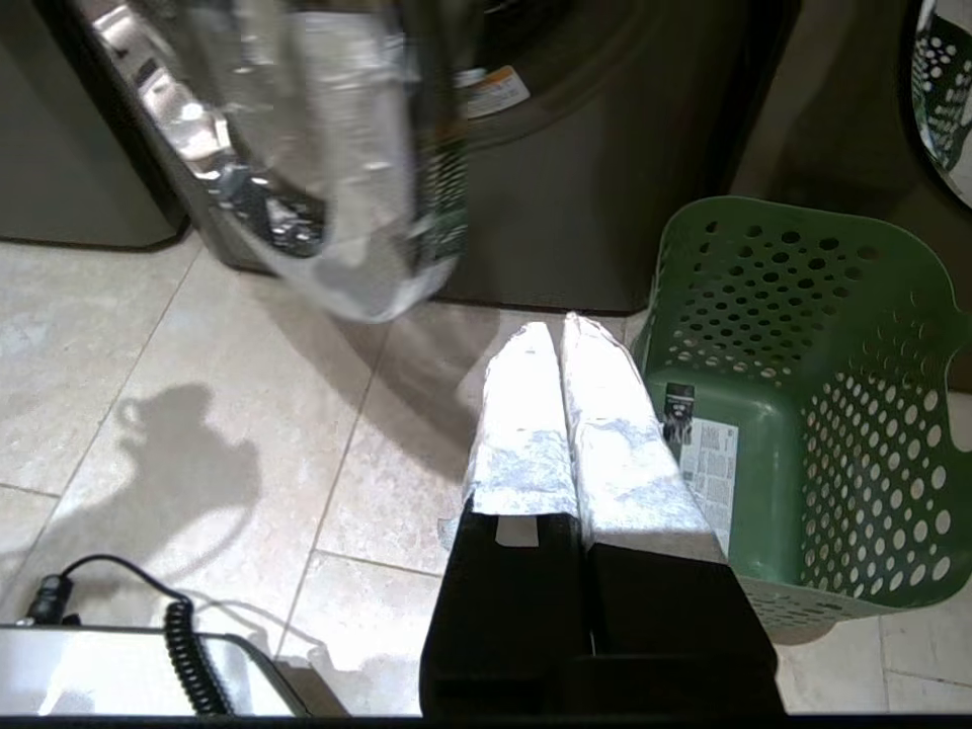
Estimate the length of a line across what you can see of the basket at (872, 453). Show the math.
Physical span ≈ 40.1 cm
Endpoints: (744, 197), (945, 599)
Span in pixels = sqrt((945 - 744)^2 + (599 - 197)^2) = 449 px
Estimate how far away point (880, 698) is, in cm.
71.6
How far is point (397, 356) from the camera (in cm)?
94.2
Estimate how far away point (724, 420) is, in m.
0.892
